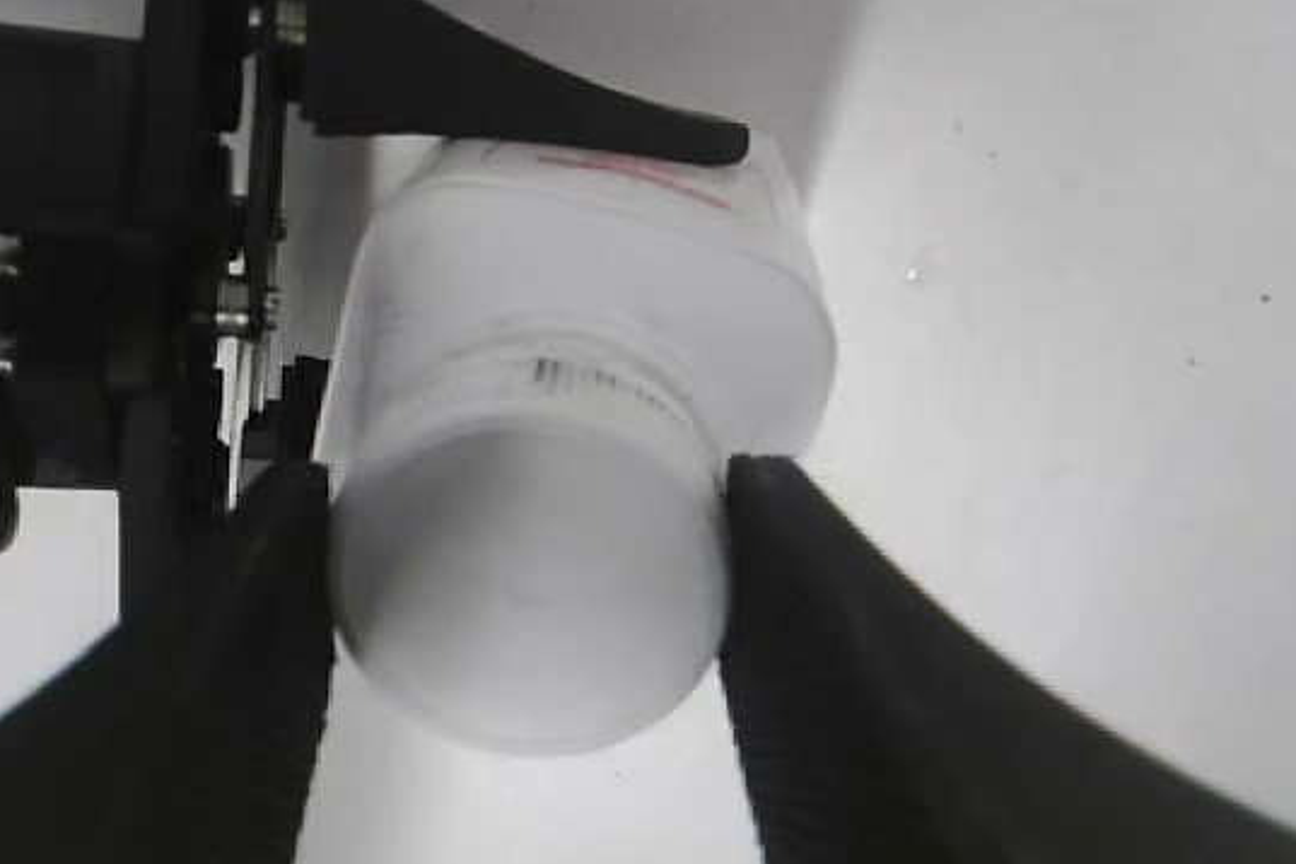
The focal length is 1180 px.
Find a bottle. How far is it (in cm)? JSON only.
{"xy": [578, 329], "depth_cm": 12.1}
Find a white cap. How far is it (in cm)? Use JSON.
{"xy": [529, 549], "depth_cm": 11.0}
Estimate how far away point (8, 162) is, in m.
0.146
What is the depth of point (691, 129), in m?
0.171
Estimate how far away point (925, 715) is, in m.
0.075
